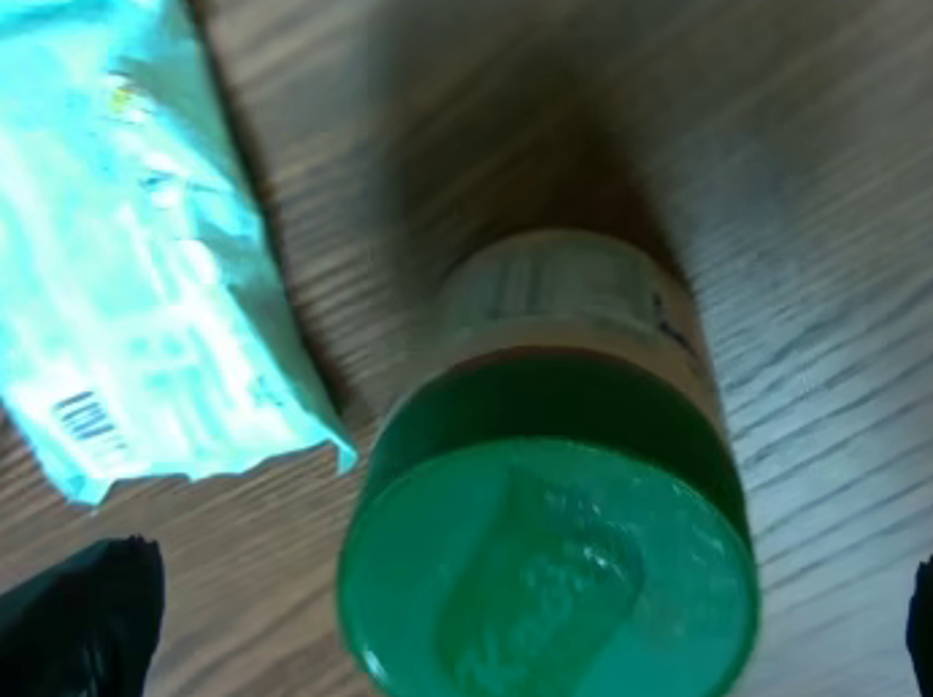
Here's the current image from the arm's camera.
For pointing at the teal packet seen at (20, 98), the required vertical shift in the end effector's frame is up.
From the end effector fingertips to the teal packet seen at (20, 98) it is 137 millimetres.
